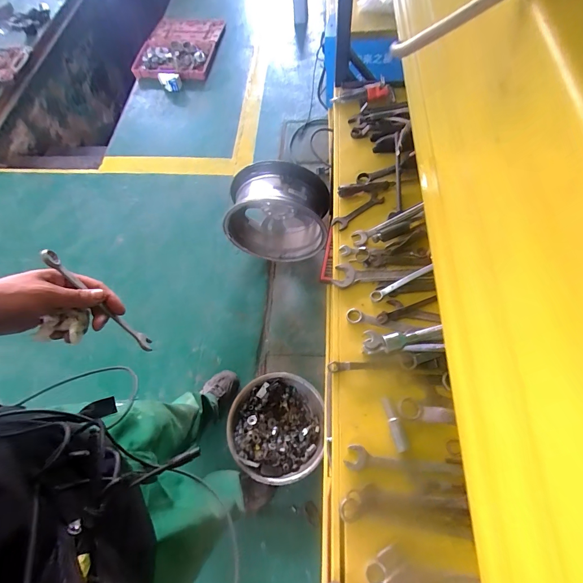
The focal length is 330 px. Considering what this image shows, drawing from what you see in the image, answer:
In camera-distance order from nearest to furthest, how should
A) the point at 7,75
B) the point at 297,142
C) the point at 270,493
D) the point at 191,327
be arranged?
the point at 270,493 → the point at 191,327 → the point at 297,142 → the point at 7,75

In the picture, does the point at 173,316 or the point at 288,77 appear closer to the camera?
the point at 173,316

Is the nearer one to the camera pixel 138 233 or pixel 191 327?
pixel 191 327

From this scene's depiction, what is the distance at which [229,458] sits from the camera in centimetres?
119.3

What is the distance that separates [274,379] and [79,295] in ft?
3.015

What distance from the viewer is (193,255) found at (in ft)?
4.884

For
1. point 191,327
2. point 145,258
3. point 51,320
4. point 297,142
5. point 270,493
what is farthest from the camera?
point 297,142

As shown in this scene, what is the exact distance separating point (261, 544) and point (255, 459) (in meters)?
0.266

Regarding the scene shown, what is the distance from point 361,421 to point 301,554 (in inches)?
32.42

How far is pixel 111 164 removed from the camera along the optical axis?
68.56 inches

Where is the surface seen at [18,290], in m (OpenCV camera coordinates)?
(-0.291, -0.002, 0.353)

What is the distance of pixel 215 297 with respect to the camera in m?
1.422

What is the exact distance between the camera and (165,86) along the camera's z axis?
199.1 cm

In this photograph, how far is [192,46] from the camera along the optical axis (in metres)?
2.082

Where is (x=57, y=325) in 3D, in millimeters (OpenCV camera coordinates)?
(-281, 41, 397)

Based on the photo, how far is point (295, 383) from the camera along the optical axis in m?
1.236

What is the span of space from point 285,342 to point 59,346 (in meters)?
0.986

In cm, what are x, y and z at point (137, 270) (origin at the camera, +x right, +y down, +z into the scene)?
(-70.5, -9.7, 151.4)

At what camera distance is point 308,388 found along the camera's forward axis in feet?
4.056

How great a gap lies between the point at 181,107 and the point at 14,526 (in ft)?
6.953

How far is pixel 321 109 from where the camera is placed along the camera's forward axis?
1.851 m

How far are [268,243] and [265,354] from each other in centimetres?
48.6

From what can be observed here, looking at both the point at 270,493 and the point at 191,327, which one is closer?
the point at 270,493
